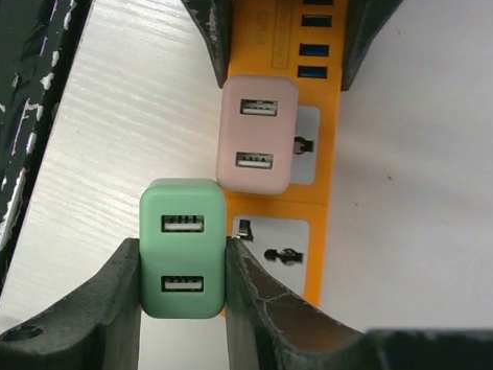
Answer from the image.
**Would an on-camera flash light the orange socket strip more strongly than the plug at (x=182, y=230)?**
No.

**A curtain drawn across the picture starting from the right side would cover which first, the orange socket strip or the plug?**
The orange socket strip.

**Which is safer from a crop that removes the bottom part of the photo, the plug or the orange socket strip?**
The orange socket strip.

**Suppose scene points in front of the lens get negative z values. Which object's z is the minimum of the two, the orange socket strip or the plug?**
The orange socket strip.

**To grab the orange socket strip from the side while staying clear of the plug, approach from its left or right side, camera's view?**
Right.

